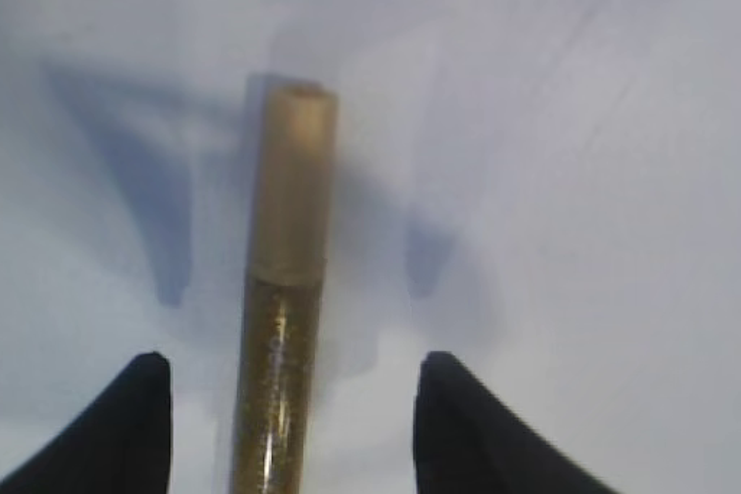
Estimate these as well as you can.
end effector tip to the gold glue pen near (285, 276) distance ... 2 cm.
